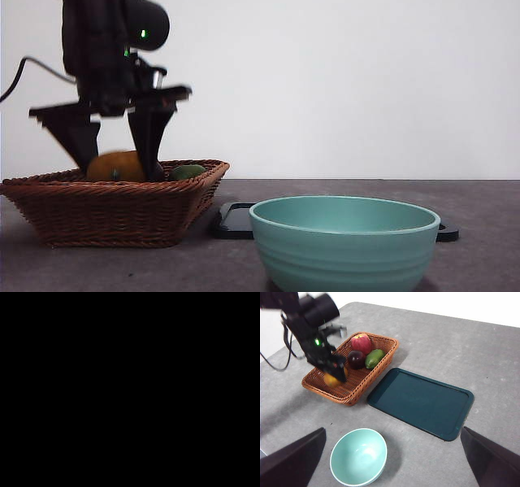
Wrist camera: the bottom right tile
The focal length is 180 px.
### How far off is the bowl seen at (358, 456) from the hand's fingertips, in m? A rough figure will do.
0.34 metres

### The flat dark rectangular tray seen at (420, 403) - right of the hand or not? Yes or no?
Yes

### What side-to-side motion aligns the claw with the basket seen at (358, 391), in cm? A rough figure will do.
9 centimetres left

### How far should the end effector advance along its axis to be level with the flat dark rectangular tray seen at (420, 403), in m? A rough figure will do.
0.35 metres

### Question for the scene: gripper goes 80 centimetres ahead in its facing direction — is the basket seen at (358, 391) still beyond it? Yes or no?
No

